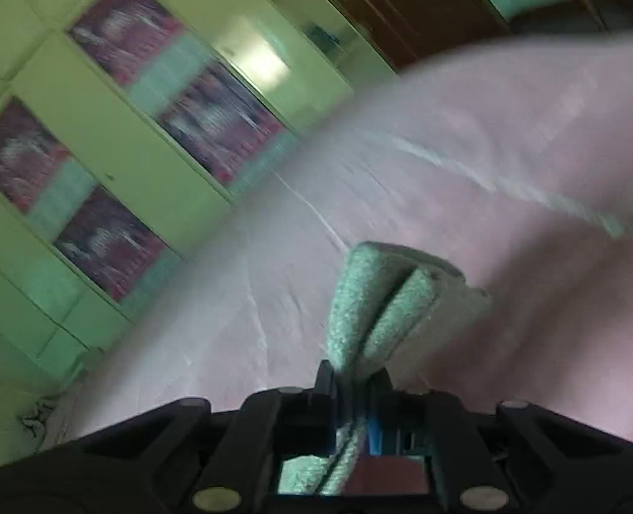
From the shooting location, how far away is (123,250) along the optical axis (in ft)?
6.030

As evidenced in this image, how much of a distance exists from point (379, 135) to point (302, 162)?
34.0 centimetres

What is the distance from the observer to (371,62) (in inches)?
82.67

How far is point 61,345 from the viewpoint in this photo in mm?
1892

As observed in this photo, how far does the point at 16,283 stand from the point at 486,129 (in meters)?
2.083

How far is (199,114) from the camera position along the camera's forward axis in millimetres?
1743

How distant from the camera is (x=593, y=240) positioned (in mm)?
224

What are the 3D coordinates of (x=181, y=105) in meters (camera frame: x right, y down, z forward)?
(-0.559, -0.614, 1.718)

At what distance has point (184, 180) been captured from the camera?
5.934 ft

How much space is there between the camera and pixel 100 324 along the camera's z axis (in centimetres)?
190.6

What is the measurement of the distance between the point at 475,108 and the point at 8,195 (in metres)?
1.953

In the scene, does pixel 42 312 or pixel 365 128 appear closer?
pixel 365 128

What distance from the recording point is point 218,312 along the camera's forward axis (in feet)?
2.264

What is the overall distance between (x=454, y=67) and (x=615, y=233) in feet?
1.644

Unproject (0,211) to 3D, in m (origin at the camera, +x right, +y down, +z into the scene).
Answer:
(-1.425, -0.205, 1.667)

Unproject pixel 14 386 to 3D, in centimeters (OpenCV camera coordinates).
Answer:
(-134.4, 55.4, 161.1)

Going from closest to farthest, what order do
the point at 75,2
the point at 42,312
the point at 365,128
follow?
1. the point at 365,128
2. the point at 75,2
3. the point at 42,312

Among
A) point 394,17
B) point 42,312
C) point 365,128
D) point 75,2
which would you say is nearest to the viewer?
point 365,128

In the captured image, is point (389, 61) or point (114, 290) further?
point (389, 61)

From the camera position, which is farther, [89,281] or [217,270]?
[89,281]

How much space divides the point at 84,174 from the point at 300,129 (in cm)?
94.0

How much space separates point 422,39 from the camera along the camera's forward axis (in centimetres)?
219.4

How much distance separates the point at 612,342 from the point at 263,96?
178.3cm
